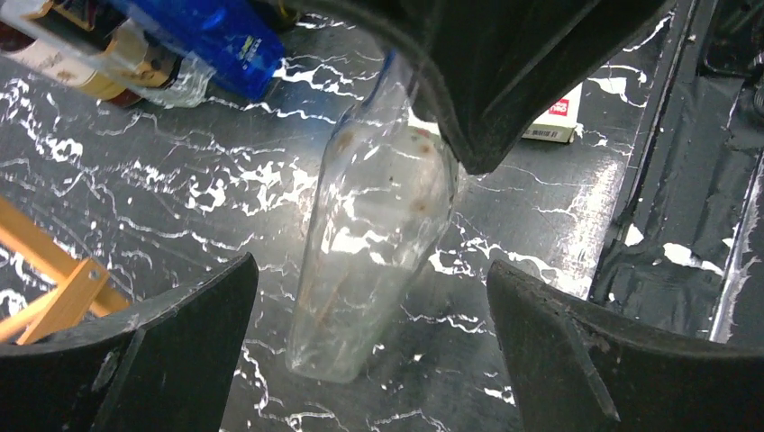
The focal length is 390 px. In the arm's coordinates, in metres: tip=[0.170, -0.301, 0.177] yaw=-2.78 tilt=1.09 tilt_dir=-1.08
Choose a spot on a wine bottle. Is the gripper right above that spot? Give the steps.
Wine bottle: pixel (24, 49)
Spot straight below the gripper: (374, 268)
Offset right in the picture ≈ -0.297 m
Offset up in the picture ≈ 0.180 m
Picture right, in the arm's axes = (cos(yaw), sin(yaw)) = (cos(-2.78), sin(-2.78)) = (-0.935, -0.354)
Picture up, in the arm's axes = (-sin(yaw), cos(yaw)) = (0.354, -0.935)
Move = offset right × picture right + offset up × picture up = -0.297 × (-0.935, -0.354) + 0.180 × (0.354, -0.935) = (0.341, -0.063) m
Goal = tip + move = (0.170, -0.301) + (0.341, -0.063) = (0.511, -0.364) m
Distance to move = √(0.341² + (-0.063)²) = 0.347 m
Lined up (within 0.02 m)? 0.347 ≥ 0.02, so no
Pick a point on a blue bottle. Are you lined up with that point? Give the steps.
Blue bottle: pixel (213, 31)
Spot straight below the gripper: (374, 268)
Offset right in the picture ≈ -0.140 m
Offset up in the picture ≈ 0.183 m
Picture right, in the arm's axes = (cos(yaw), sin(yaw)) = (cos(-2.78), sin(-2.78)) = (-0.935, -0.354)
Picture up, in the arm's axes = (-sin(yaw), cos(yaw)) = (0.354, -0.935)
Move = offset right × picture right + offset up × picture up = -0.140 × (-0.935, -0.354) + 0.183 × (0.354, -0.935) = (0.196, -0.122) m
Goal = tip + move = (0.170, -0.301) + (0.196, -0.122) = (0.366, -0.423) m
Distance to move = √(0.196² + (-0.122)²) = 0.231 m
Lined up (within 0.02 m)? 0.231 ≥ 0.02, so no
